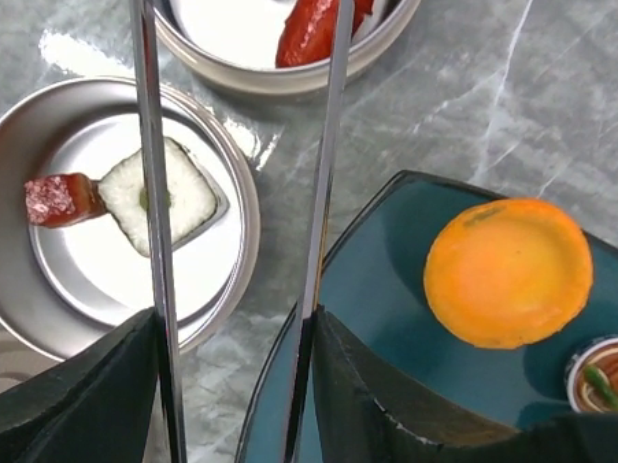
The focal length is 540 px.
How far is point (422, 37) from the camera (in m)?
0.240
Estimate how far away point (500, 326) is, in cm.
21.6
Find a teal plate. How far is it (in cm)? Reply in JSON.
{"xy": [380, 297], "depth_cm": 23.5}
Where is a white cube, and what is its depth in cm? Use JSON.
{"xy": [192, 197], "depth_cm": 22.1}
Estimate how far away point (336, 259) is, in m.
0.231
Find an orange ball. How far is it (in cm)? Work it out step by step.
Position in the image: (507, 271)
Opposite edges: (424, 273), (592, 273)
Apparent size = 592 - 424 = 168 px
True size ≈ 6.4 cm
Depth = focal length * true size / apparent size = 540 * 6.4 / 168 = 20.6 cm
